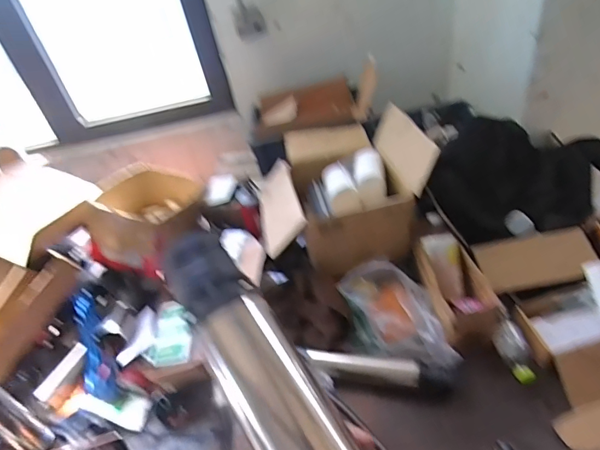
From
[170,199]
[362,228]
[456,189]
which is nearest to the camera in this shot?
[362,228]

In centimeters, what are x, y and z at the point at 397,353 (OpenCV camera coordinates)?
(21.7, 28.6, 89.1)

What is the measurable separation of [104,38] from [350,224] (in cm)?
121.4

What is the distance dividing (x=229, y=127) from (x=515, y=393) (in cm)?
134.8

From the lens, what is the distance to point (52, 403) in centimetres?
109.2

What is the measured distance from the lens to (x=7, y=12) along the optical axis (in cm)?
140.5

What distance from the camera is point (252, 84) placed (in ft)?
5.162

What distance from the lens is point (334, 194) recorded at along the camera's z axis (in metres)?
1.096

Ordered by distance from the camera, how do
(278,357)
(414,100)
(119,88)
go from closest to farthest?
(278,357) < (119,88) < (414,100)

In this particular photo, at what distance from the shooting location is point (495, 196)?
1021 mm

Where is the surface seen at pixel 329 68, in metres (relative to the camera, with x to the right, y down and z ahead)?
(0.113, -0.576, 1.500)

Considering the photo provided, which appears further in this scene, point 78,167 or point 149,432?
point 78,167

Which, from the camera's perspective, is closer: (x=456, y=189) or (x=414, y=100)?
(x=456, y=189)

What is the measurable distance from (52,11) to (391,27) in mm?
1279

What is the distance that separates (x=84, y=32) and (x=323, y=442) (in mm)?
1682

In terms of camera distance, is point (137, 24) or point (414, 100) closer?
point (137, 24)

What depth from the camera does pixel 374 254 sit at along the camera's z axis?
989mm

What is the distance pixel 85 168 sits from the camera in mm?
1648

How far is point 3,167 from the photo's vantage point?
1438 millimetres

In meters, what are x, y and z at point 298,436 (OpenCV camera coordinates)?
(0.000, 0.143, 0.277)

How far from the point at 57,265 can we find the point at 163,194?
42.8cm

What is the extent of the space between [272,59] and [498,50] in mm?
810

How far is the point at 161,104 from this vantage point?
5.494 ft
